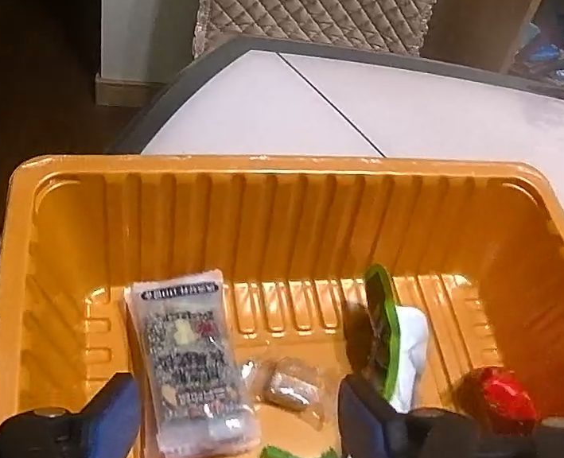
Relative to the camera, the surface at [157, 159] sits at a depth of 26.1 centimetres.
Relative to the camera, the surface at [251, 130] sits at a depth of 39.1 centimetres.
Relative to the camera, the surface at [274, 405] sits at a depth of 26.8 centimetres.
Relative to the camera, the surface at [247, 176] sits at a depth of 26.7 centimetres.
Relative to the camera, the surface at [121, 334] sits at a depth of 27.4 centimetres.
